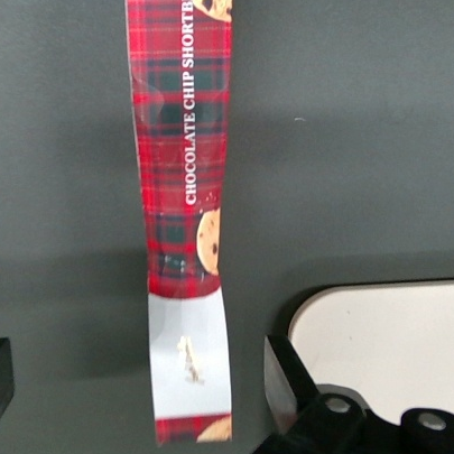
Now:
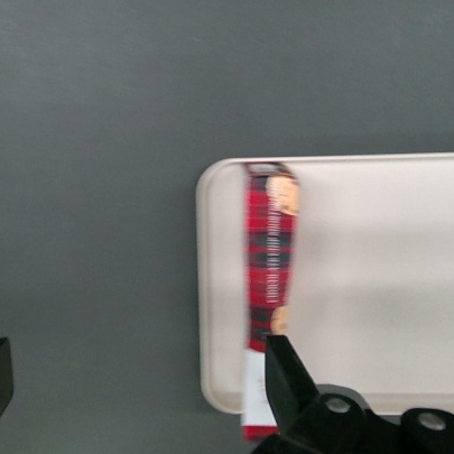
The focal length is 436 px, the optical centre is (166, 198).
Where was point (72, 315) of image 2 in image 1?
out of view
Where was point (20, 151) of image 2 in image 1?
[66, 286]
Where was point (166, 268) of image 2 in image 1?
[257, 414]
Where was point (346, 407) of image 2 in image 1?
on the gripper
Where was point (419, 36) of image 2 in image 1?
out of view
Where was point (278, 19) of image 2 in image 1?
[440, 113]
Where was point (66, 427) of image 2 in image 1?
out of view
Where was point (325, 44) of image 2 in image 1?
out of view
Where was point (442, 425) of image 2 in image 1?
on the gripper
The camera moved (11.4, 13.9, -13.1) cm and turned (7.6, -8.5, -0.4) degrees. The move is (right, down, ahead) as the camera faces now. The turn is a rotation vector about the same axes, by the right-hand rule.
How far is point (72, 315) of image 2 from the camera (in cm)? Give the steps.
In image 1: out of view, so can't triangulate
Depth by eye ≈ 43.6 cm
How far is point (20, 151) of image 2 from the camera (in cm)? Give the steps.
In image 1: (66, 286)
Lens distortion: small
Corrected for the turn = (66, 286) rotated by (-7.6, 8.5, 0.4) degrees = (129, 345)
Parallax in y = 345 − 151 = 194 px
Pixels from centre = 345 − 198 = 147 px
Depth = (focal length × move down − pixels from centre × move ahead) / parallax = (436 × 13.9 − 147 × (-13.1)) / 194 = (6060.4 − (-1925.7)) / 194 = 7986.1 / 194 = 41.2 cm
